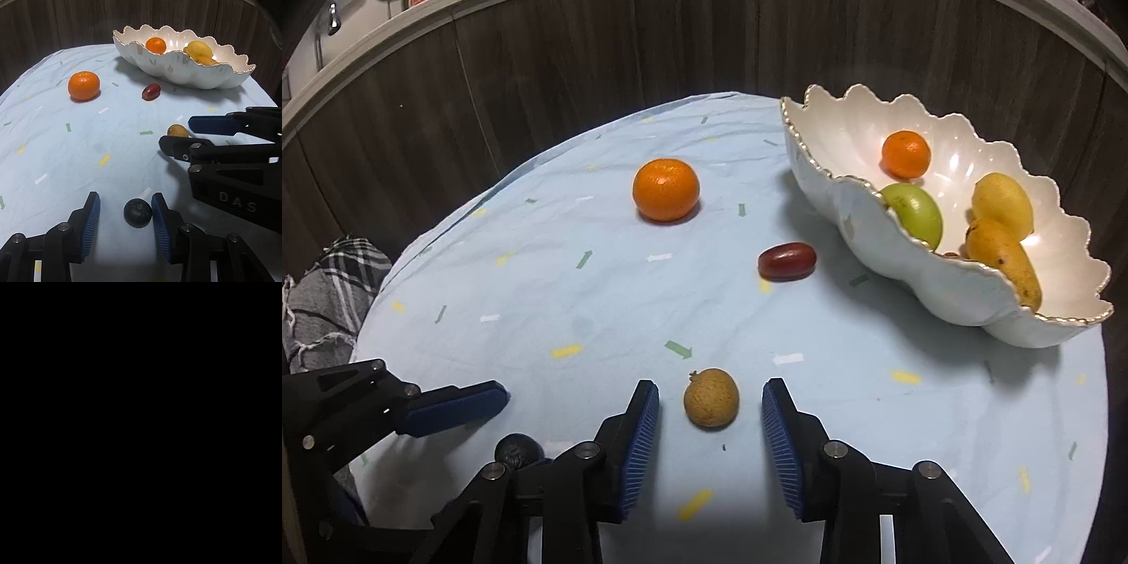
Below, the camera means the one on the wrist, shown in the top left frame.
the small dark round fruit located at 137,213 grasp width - 0.021 m.
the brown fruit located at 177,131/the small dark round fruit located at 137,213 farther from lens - The brown fruit.
